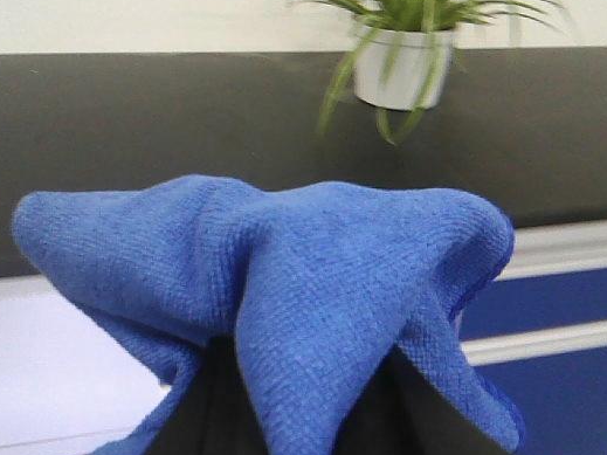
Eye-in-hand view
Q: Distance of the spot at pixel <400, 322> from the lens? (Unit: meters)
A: 0.101 m.
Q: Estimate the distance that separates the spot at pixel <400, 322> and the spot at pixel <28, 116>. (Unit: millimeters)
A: 889 mm.
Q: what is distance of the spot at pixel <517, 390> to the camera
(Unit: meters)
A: 0.902 m.
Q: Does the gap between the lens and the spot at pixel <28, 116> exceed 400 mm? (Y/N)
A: Y.
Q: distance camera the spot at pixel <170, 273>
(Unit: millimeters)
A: 107 mm.
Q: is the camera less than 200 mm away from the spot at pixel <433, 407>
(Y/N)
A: Y.
